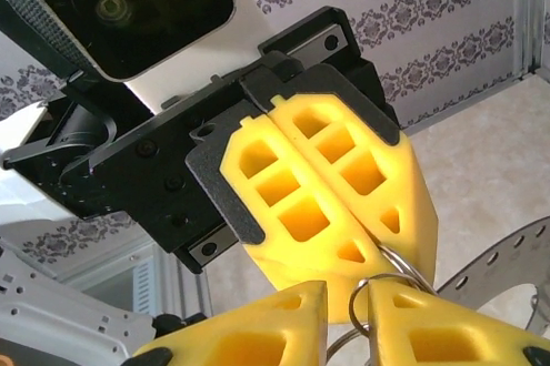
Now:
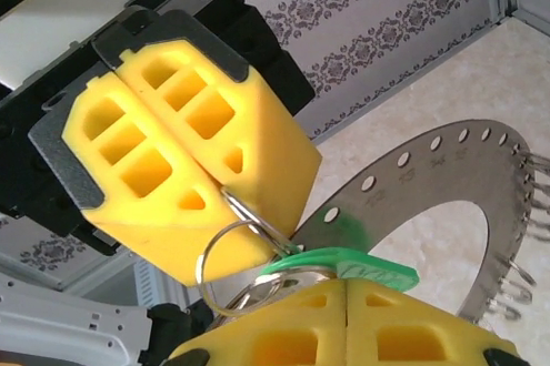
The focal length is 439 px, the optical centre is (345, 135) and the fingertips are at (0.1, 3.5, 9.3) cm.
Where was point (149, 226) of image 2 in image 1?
[309, 269]
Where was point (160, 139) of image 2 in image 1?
[317, 188]
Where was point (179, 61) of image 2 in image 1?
[330, 115]
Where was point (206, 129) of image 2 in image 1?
[357, 183]
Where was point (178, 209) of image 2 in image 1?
[338, 258]
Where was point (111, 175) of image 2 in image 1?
[270, 215]
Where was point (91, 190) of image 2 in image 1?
[251, 226]
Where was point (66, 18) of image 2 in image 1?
[214, 53]
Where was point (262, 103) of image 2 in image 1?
[413, 169]
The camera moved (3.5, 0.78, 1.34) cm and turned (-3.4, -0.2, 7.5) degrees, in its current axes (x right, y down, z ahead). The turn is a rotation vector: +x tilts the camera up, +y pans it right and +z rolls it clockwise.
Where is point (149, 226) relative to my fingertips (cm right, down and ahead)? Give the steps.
Match in image 1: (309, 269)
Lens distortion: small
Without the rotation = (309, 269) rotated by (3.4, 0.2, -7.5) degrees = (327, 244)
Disparity in x = 327 - 149 = 178 px
Pixels from centre = 327 - 345 = -18 px
Depth = (focal length * move right - pixels from centre * move ahead) / disparity = (439 * 3.5 - (-18) * 1.34) / 178 = (1536.5 - (-24.12)) / 178 = 1560.62 / 178 = 8.8 cm
Right of the camera = (x - centre x) * depth / focal length = (149 - 345) * 8.8 / 439 = -3.9 cm
Down from the camera = (y - centre y) * depth / focal length = (226 - 135) * 8.8 / 439 = 1.8 cm
Offset = (right, down, depth) - fingertips = (-3.9, 1.8, 8.8) - (0.1, 3.5, 9.3) = (-4.0, -1.7, -0.5) cm
Would the fingertips close on that exact spot? maybe
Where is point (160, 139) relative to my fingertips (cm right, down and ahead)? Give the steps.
Match in image 1: (317, 188)
Lens distortion: small
Without the rotation = (317, 188) rotated by (3.4, 0.2, -7.5) degrees = (324, 165)
Disparity in x = 324 - 160 = 164 px
Pixels from centre = 324 - 345 = -21 px
Depth = (focal length * move right - pixels from centre * move ahead) / disparity = (439 * 3.5 - (-21) * 1.34) / 164 = (1536.5 - (-28.14)) / 164 = 1564.64 / 164 = 9.5 cm
Right of the camera = (x - centre x) * depth / focal length = (160 - 345) * 9.5 / 439 = -4.0 cm
Down from the camera = (y - centre y) * depth / focal length = (139 - 135) * 9.5 / 439 = 0.1 cm
Offset = (right, down, depth) - fingertips = (-4.0, 0.1, 9.5) - (0.1, 3.5, 9.3) = (-4.1, -3.4, 0.2) cm
Would the fingertips close on that exact spot? no
